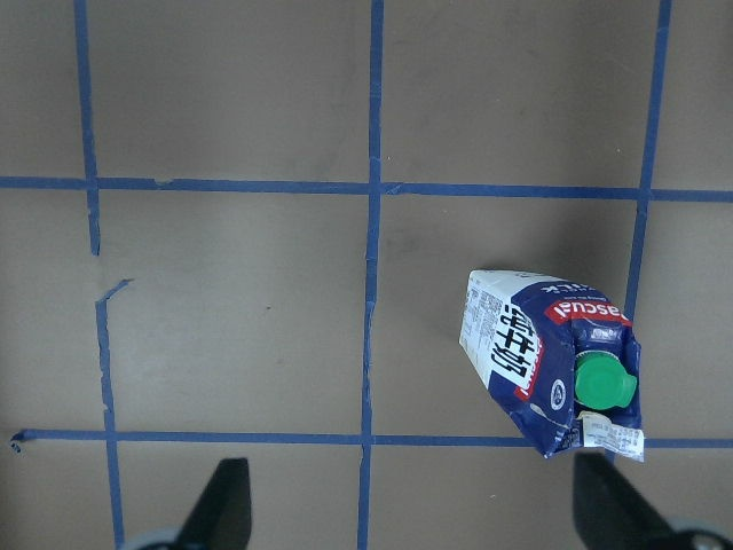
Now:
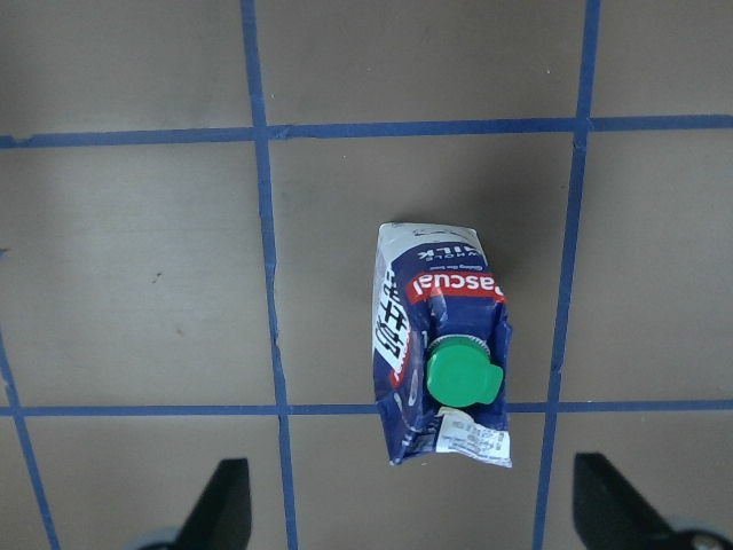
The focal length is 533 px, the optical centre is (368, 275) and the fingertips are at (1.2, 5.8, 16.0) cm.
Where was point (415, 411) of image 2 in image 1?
[565, 412]
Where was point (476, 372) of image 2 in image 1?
[616, 380]
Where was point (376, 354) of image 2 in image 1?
[494, 375]
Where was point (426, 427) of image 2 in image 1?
[571, 428]
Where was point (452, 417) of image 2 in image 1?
[591, 420]
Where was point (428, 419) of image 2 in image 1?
[573, 421]
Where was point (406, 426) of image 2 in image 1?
[556, 425]
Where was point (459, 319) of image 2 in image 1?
[596, 338]
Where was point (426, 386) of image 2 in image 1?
[575, 391]
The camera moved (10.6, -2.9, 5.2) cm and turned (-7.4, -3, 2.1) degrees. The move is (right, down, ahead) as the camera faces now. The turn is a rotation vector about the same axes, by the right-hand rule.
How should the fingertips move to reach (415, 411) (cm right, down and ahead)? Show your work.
In image 1: (565, 412)
Lens distortion: small
With the camera's turn undone = (565, 412) rotated by (7.4, 3, -2.1) degrees = (596, 335)
Parallax in x = 596 − 415 = 181 px
Pixels from centre = 596 − 368 = 228 px
Depth = (focal length × move right − pixels from centre × move ahead) ÷ parallax = (533 × 10.6 − 228 × 5.2) ÷ 181 = (5649.8 − 1185.6) ÷ 181 = 4464.2 ÷ 181 = 24.7 cm
Right of the camera = (x − centre x) × depth ÷ focal length = (415 − 368) × 24.7 ÷ 533 = 2.2 cm
Down from the camera = (y − centre y) × depth ÷ focal length = (411 − 275) × 24.7 ÷ 533 = 6.3 cm
Offset = (right, down, depth) − fingertips = (2.2, 6.3, 24.7) − (1.2, 5.8, 16.0) = (1.0, 0.5, 8.7) cm
Between the fingers? no
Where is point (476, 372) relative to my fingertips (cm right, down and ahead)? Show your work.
In image 1: (616, 380)
Lens distortion: small
With the camera's turn undone = (616, 380) rotated by (7.4, 3, -2.1) degrees = (649, 302)
Parallax in x = 649 − 476 = 173 px
Pixels from centre = 649 − 368 = 281 px
Depth = (focal length × move right − pixels from centre × move ahead) ÷ parallax = (533 × 10.6 − 281 × 5.2) ÷ 173 = (5649.8 − 1461.2) ÷ 173 = 4188.6 ÷ 173 = 24.2 cm
Right of the camera = (x − centre x) × depth ÷ focal length = (476 − 368) × 24.2 ÷ 533 = 4.9 cm
Down from the camera = (y − centre y) × depth ÷ focal length = (372 − 275) × 24.2 ÷ 533 = 4.4 cm
Offset = (right, down, depth) − fingertips = (4.9, 4.4, 24.2) − (1.2, 5.8, 16.0) = (3.7, -1.4, 8.2) cm
Between the fingers? no
